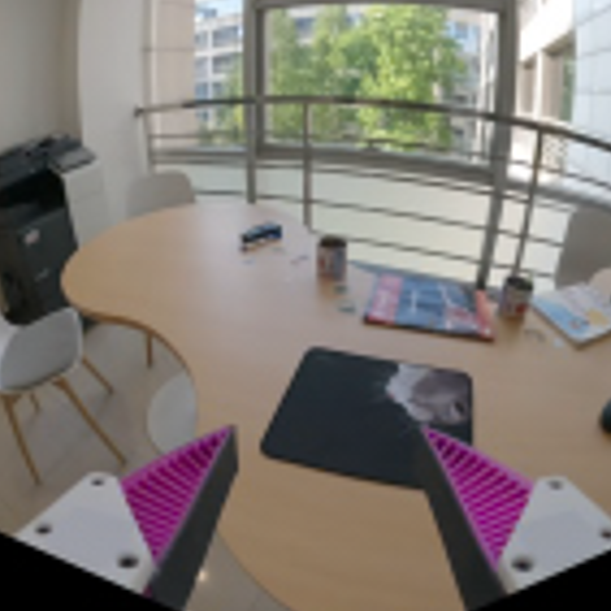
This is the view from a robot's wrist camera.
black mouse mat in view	true
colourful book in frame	true
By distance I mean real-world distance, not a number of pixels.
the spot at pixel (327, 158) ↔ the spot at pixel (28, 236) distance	1.7 m
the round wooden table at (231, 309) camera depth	0.8 m
